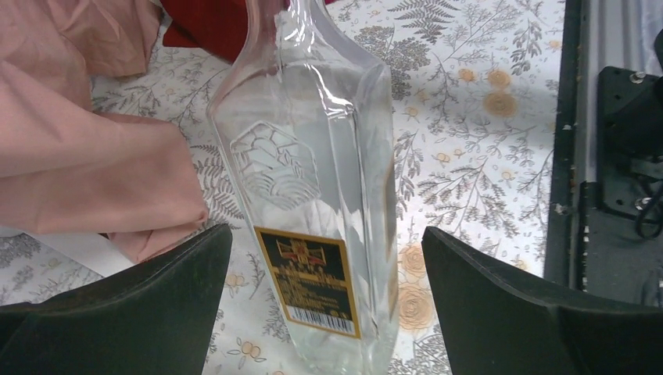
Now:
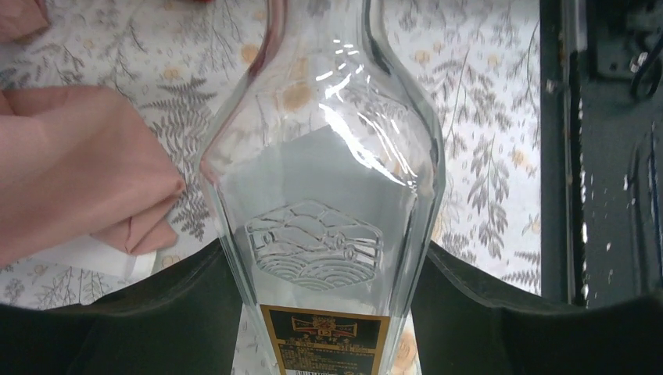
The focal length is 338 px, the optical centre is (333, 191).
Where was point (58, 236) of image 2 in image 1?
[90, 224]
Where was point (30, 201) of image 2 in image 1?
[84, 187]
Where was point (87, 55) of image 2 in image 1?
[165, 98]
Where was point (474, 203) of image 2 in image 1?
hidden
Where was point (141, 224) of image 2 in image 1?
[158, 241]
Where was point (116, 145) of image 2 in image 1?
[163, 167]
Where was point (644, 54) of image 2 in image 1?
[648, 198]
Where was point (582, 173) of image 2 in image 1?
hidden
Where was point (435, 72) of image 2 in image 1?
[453, 172]
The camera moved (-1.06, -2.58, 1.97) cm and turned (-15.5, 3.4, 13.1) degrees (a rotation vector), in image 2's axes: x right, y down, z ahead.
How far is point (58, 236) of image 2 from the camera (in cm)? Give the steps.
Same point in image 1: (90, 224)
Lens distortion: small
Without the rotation = (90, 224) rotated by (15.5, -3.4, -13.1) degrees = (66, 191)
Shift in y = 191 - 236 = -45 px
Pixels from centre = 191 - 191 = 0 px
Depth = (focal length * move down - pixels from centre * move ahead) / shift = (338 * (-2.58) - 0 * 1.97) / (-45) = (-872.04 - 0) / (-45) = -872.04 / (-45) = 19.4 cm
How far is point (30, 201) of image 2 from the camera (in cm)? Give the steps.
Same point in image 1: (84, 187)
Lens distortion: small
Without the rotation = (84, 187) rotated by (15.5, -3.4, -13.1) degrees = (42, 156)
Shift in y = 156 - 201 = -45 px
Pixels from centre = 156 - 191 = -35 px
Depth = (focal length * move down - pixels from centre * move ahead) / shift = (338 * (-2.58) - (-35) * 1.97) / (-45) = (-872.04 - (-68.95)) / (-45) = -803.09 / (-45) = 17.8 cm
